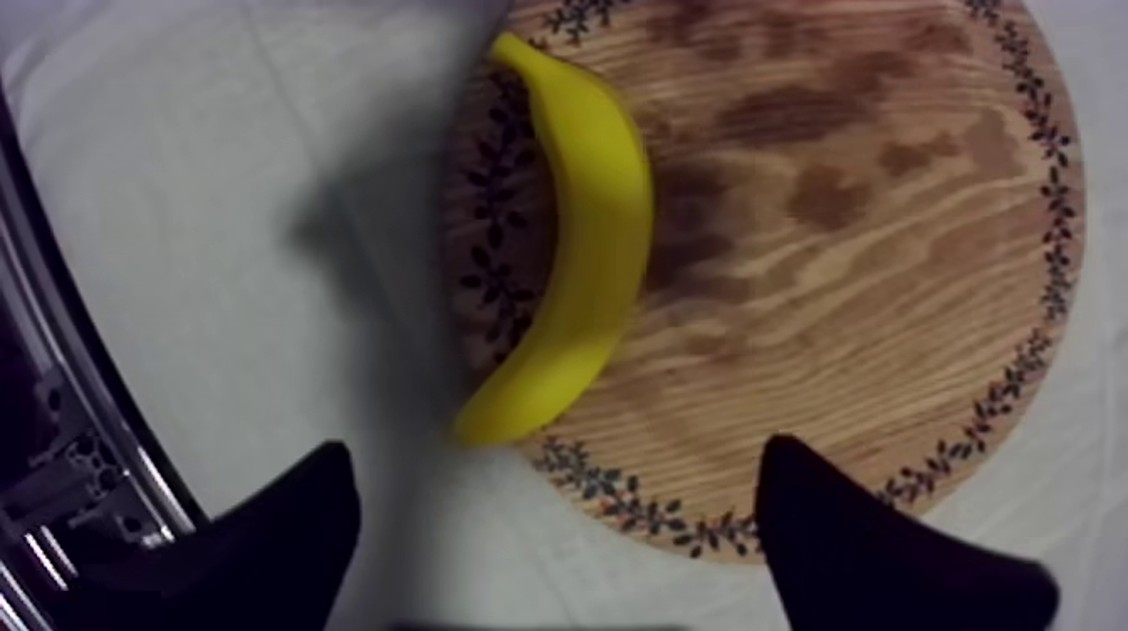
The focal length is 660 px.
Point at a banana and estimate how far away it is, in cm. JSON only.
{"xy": [591, 219], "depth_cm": 20.9}
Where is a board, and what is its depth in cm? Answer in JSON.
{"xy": [838, 319], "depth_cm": 26.5}
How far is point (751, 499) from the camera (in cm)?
27.8
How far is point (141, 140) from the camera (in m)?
0.219
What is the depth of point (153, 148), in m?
0.221
